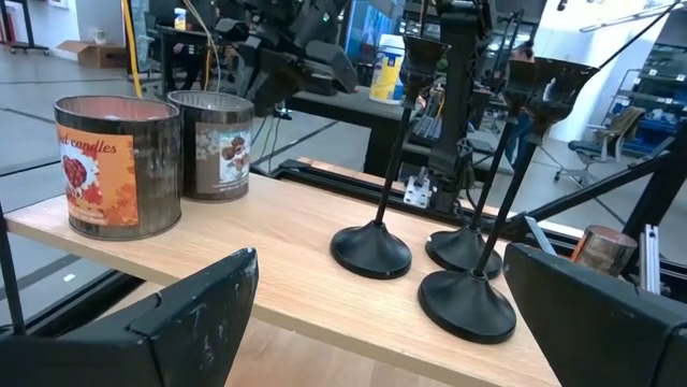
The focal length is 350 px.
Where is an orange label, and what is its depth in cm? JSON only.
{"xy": [97, 154], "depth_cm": 21.8}
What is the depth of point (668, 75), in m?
4.17
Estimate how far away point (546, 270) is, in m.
0.09
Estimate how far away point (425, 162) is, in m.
1.06
